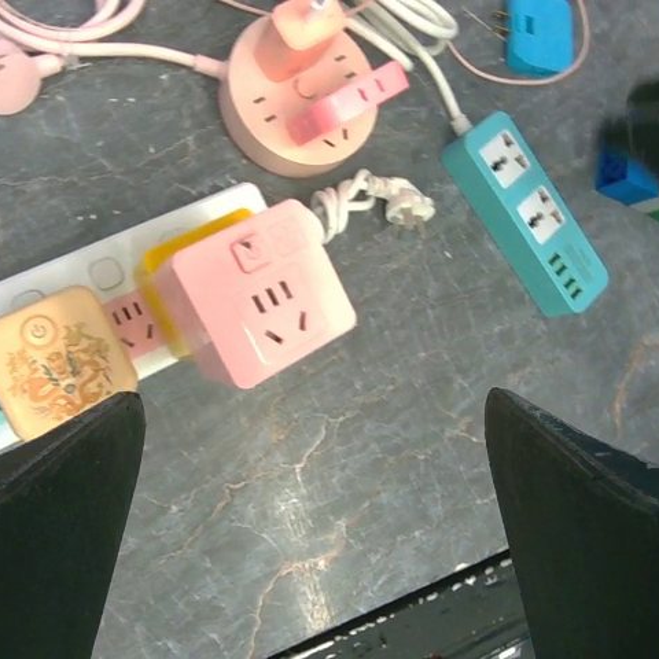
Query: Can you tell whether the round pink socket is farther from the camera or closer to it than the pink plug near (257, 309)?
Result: Farther
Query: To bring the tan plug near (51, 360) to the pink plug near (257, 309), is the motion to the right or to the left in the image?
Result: Right
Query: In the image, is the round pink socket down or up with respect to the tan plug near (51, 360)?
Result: Up
